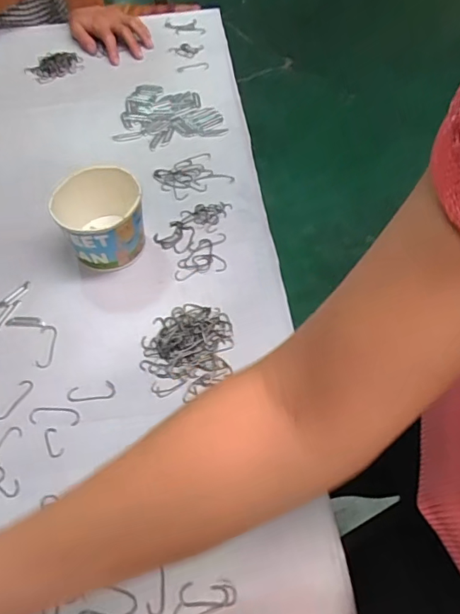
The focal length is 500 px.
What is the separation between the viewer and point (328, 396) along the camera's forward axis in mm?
247

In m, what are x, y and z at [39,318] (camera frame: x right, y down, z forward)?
(-0.198, 0.012, 0.508)

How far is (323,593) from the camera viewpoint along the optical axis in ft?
1.187

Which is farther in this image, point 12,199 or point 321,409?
point 12,199

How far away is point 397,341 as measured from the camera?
0.740ft

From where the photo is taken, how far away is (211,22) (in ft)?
2.685

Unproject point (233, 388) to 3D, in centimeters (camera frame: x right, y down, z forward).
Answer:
(0.2, 4.7, 28.5)

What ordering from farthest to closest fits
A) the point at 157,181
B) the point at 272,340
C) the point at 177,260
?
the point at 157,181, the point at 177,260, the point at 272,340

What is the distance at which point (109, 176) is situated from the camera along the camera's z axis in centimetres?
53.3

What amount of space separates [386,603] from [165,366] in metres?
0.298

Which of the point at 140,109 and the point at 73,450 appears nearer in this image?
the point at 73,450

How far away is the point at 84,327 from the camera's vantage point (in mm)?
498

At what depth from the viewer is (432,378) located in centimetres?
23.1

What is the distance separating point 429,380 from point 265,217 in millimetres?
374

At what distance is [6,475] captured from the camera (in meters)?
0.417

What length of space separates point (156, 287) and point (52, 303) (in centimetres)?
11.0

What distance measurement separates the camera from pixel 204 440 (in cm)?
27.5

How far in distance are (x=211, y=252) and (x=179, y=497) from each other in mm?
325

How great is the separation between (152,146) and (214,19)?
0.311m

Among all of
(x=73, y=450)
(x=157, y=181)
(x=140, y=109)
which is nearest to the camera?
(x=73, y=450)

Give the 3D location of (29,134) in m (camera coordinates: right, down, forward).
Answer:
(-0.269, -0.230, 0.663)

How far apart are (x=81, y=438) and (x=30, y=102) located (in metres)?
0.515

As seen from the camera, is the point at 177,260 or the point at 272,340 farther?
the point at 177,260
